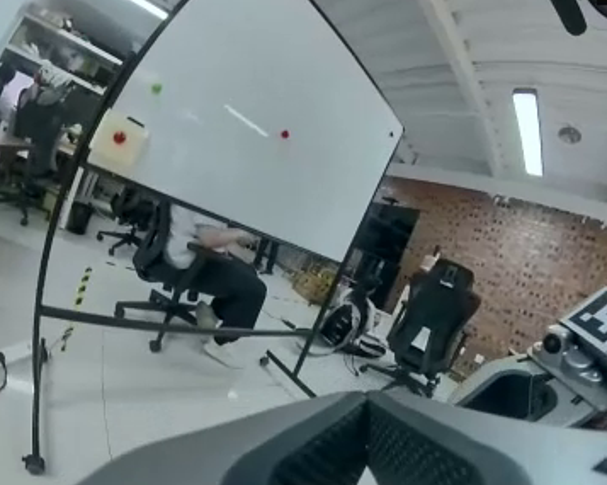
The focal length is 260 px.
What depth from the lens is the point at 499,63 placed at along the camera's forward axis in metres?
1.938

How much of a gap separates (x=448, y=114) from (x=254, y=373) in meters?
3.822

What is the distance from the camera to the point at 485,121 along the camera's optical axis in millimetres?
2676

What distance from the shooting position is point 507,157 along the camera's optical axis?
10.682 feet

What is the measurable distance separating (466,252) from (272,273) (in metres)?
3.787

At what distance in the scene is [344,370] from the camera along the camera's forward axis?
2.359 m

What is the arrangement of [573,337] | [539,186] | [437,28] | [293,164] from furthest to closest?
[539,186]
[437,28]
[293,164]
[573,337]

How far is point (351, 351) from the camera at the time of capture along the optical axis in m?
2.790

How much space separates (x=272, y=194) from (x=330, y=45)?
2.672 ft

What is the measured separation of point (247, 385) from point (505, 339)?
11.507ft

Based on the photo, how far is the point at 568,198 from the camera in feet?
8.459

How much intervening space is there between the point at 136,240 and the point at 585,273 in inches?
231.91

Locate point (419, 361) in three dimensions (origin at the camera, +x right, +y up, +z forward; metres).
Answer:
(1.009, -1.094, 2.010)

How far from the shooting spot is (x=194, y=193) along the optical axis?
0.983 metres

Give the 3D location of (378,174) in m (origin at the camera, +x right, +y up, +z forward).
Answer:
(0.486, 0.464, 1.641)

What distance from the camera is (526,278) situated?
281.1 centimetres

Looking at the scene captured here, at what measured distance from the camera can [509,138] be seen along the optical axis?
2.879 meters

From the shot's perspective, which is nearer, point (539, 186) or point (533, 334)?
point (533, 334)

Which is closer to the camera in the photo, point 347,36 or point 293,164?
point 293,164

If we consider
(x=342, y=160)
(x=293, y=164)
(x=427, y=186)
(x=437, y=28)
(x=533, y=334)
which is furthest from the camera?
(x=427, y=186)

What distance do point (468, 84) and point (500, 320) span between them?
3267 millimetres

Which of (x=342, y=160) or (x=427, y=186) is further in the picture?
(x=427, y=186)

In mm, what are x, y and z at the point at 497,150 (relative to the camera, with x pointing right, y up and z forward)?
(2922, 1517, 3143)
